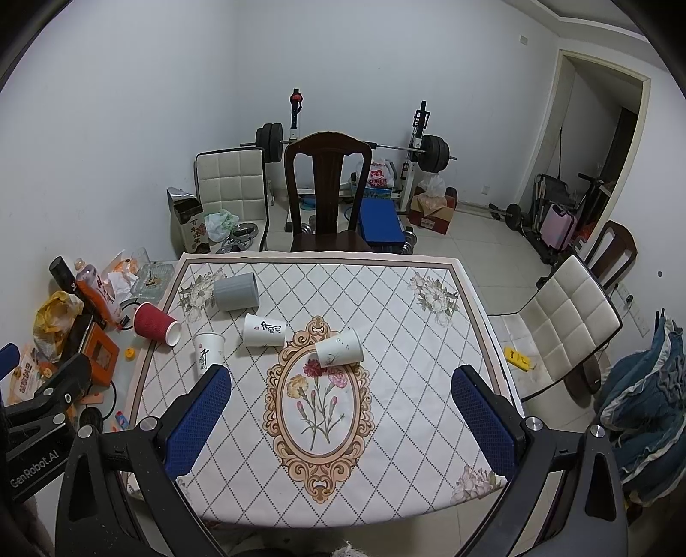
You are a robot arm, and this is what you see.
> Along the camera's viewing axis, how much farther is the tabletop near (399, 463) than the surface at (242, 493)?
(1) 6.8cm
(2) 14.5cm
1
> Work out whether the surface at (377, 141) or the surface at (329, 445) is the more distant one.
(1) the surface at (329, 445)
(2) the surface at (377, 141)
2
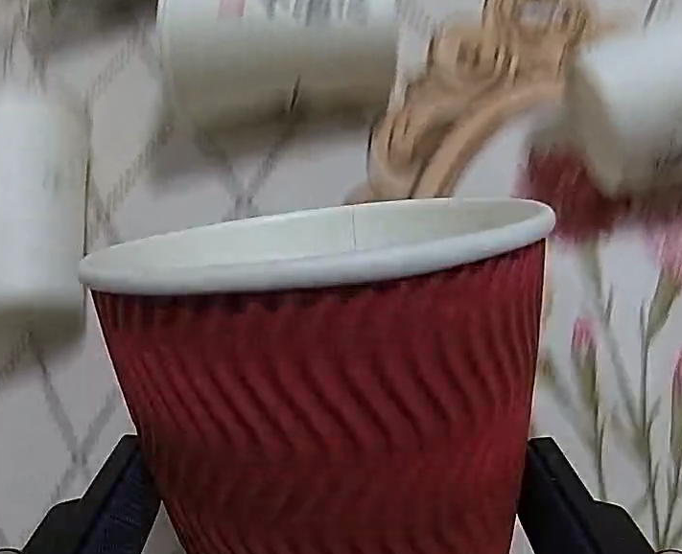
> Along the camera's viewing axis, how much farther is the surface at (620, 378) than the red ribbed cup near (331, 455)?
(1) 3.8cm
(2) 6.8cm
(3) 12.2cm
3
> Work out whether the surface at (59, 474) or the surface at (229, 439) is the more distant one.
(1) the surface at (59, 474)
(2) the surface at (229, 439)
1
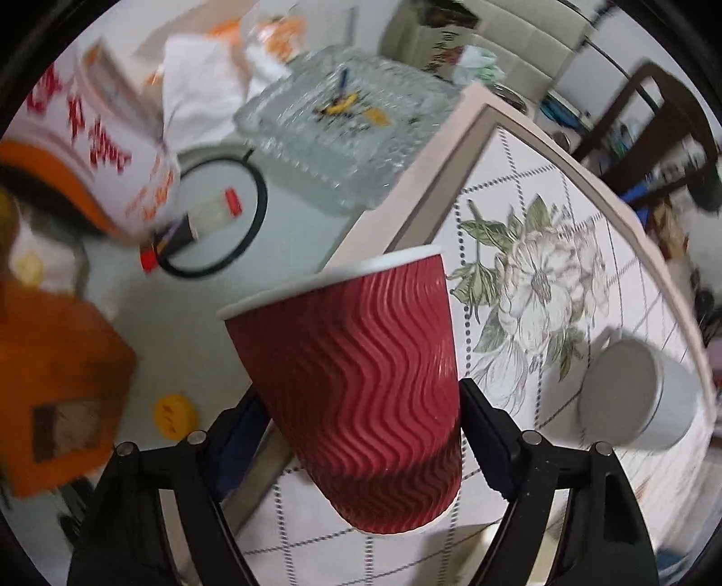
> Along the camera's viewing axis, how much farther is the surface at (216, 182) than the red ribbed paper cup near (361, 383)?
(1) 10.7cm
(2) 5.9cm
1
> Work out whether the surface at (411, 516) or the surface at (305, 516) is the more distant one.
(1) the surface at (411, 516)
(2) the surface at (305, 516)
2
